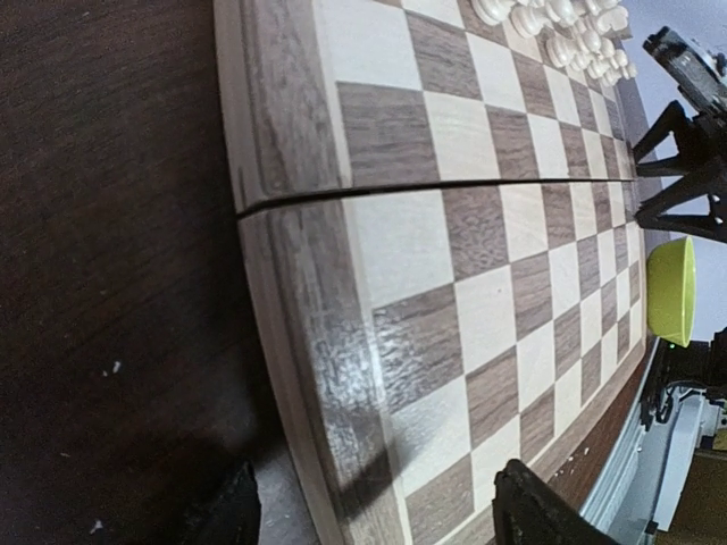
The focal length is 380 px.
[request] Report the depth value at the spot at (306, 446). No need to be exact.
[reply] 9 centimeters
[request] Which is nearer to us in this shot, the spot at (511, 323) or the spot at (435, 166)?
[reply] the spot at (435, 166)
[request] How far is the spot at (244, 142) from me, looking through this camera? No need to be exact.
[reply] 8 centimeters
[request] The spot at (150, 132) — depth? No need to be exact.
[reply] 8 centimeters
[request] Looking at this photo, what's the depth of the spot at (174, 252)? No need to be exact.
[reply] 9 centimeters
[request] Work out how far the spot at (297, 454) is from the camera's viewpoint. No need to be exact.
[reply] 10 centimeters
